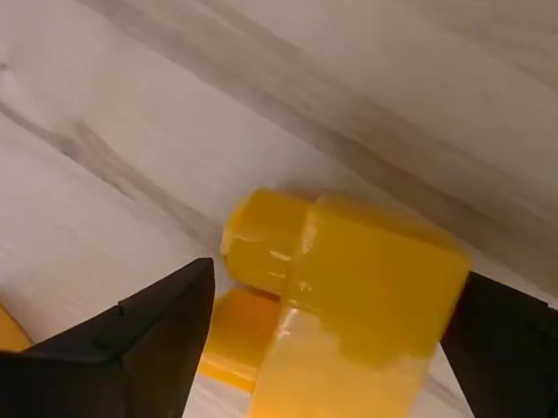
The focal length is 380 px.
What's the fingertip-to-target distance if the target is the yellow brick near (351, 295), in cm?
The yellow brick near (351, 295) is 2.5 cm away.
